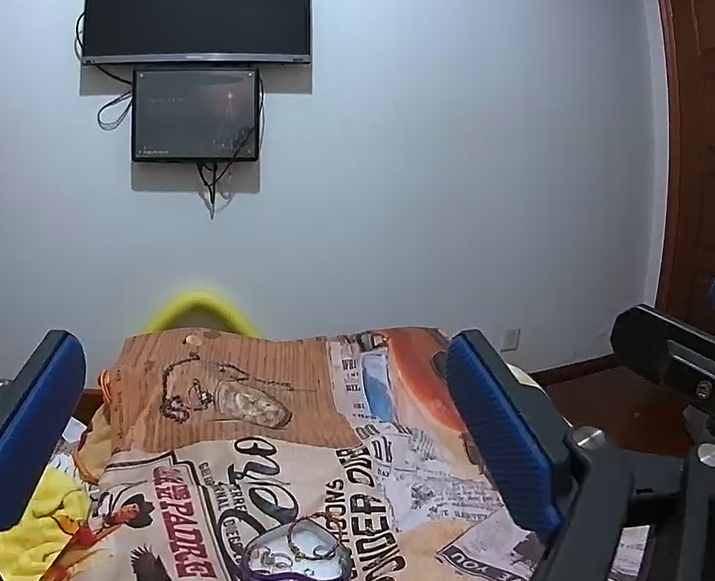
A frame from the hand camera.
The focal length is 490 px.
Along the viewing direction, how far away is the point at (367, 5)? Round it. Answer: Roughly 1.4 m.
Can you tell me whether the point at (660, 190) or the point at (89, 151) is closer to the camera? Answer: The point at (89, 151).
The point at (347, 48) and the point at (660, 190): distance? Round it. Answer: Roughly 1.6 m.
At what distance from the camera does the point at (142, 556) appear? Round it. Answer: Roughly 0.4 m.
Q: distance between the point at (367, 5) and the point at (85, 277)? Round it. Answer: Roughly 1.3 m.
does the point at (347, 48) sit further than 0.6 m away from the lens
Return a boolean. Answer: True
